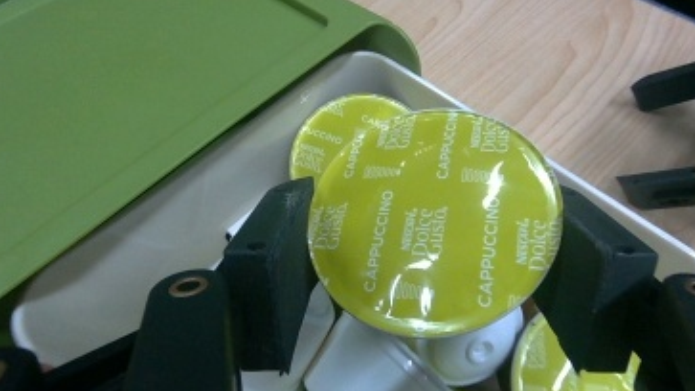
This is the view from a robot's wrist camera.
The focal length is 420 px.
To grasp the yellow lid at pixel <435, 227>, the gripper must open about 0.052 meters.
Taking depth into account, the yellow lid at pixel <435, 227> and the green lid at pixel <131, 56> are 0.121 meters apart.
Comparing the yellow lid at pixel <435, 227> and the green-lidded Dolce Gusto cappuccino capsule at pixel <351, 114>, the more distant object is the green-lidded Dolce Gusto cappuccino capsule.
